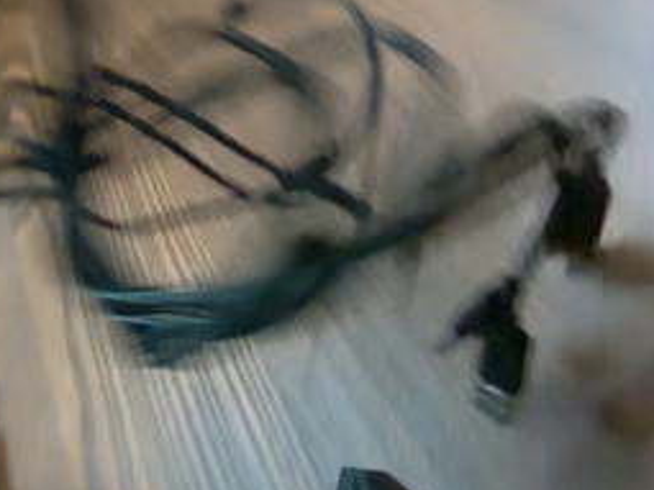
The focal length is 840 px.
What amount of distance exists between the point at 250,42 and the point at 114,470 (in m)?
0.229

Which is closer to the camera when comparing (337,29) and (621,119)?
(621,119)

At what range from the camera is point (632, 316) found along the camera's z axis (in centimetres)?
25.1

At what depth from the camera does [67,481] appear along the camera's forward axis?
445 mm

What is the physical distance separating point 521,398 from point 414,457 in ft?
0.144

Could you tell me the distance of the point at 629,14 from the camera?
27.6 centimetres

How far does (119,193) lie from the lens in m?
0.485

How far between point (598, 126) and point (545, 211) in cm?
3.0

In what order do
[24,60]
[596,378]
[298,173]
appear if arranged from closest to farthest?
[596,378] → [298,173] → [24,60]

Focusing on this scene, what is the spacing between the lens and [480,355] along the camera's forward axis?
11.10 inches

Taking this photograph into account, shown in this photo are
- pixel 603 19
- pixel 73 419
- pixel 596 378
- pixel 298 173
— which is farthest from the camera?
pixel 73 419

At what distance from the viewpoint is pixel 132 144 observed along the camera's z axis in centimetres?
48.9

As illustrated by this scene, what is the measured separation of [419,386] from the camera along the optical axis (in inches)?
11.64

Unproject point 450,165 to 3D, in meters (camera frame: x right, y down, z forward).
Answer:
(0.042, -0.029, 0.311)

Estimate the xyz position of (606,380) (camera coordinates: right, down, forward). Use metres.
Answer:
(0.075, 0.037, 0.252)

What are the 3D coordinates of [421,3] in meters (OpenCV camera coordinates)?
(0.036, -0.097, 0.343)

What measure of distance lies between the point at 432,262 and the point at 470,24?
91mm

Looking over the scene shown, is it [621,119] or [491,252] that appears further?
[491,252]

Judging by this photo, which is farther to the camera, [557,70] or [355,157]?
[355,157]

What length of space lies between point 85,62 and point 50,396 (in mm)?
241

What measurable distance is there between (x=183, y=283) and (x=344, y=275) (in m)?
0.111

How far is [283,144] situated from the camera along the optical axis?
1.256 feet

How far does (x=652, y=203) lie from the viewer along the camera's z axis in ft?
0.838
